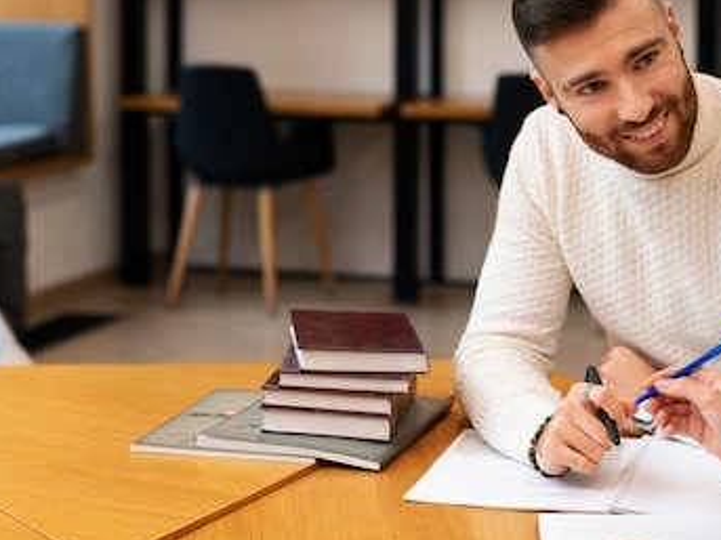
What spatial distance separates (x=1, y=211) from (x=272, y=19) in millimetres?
2199

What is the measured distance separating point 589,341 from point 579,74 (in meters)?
3.90

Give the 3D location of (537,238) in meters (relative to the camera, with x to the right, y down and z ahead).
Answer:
(0.21, -0.04, 2.13)

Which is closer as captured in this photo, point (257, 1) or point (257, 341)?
point (257, 341)

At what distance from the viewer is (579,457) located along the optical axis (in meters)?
1.71

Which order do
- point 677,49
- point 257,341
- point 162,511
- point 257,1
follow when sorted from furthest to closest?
point 257,1, point 257,341, point 677,49, point 162,511

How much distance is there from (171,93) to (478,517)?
5.44 m

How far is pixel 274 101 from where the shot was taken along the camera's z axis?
6.39 meters

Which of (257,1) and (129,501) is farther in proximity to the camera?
(257,1)

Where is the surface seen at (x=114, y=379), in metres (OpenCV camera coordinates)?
(-0.30, 0.13, 2.20)

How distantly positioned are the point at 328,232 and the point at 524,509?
17.7 feet

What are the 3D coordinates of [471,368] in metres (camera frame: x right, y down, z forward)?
(0.12, 0.11, 1.99)

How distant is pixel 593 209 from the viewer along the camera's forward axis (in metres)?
2.09

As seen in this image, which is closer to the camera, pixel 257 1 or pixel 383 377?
pixel 383 377

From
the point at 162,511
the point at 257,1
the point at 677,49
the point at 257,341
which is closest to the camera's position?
the point at 162,511

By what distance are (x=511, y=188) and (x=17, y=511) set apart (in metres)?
0.76

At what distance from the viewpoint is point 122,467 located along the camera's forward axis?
181 centimetres

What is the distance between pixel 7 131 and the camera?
20.4ft

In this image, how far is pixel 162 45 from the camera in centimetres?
710

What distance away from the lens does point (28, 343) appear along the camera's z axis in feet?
18.5

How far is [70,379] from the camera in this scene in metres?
2.20

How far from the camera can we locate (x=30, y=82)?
20.7 feet

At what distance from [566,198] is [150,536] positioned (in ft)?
2.47
